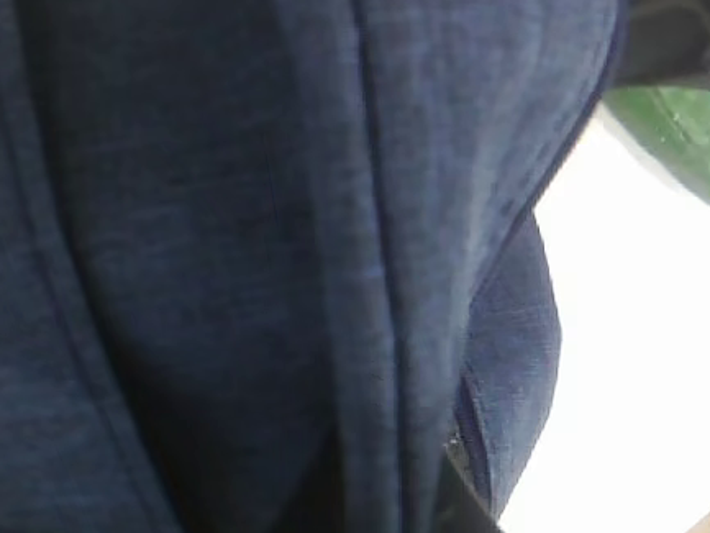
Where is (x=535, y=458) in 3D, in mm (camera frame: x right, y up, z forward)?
(74, -79, 330)

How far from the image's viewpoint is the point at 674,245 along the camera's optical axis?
0.353 meters

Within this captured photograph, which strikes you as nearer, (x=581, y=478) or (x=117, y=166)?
(x=117, y=166)

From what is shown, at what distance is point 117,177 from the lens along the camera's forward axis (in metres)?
0.118

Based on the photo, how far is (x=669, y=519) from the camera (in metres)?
0.354

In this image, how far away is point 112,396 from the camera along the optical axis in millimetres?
121

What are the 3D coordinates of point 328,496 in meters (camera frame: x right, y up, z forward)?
(-0.003, -0.027, 0.096)

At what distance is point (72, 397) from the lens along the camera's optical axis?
0.398 feet

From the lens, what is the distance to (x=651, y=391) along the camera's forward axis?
35.0cm

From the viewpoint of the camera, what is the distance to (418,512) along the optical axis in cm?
9.1

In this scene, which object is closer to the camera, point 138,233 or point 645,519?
point 138,233

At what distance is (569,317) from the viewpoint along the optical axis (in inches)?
13.20

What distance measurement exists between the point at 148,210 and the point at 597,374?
0.866 feet

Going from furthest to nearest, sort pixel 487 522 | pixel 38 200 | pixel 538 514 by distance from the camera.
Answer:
pixel 538 514 → pixel 38 200 → pixel 487 522

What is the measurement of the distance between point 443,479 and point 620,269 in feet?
0.875

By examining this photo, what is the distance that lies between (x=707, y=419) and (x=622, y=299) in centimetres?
7.2

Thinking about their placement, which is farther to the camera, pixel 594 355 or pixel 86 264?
pixel 594 355

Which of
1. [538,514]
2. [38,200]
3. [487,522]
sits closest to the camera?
[487,522]

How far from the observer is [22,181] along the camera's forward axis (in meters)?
0.117

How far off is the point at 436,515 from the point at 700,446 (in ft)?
1.017

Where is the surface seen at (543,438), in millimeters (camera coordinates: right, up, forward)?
(78, -71, 331)
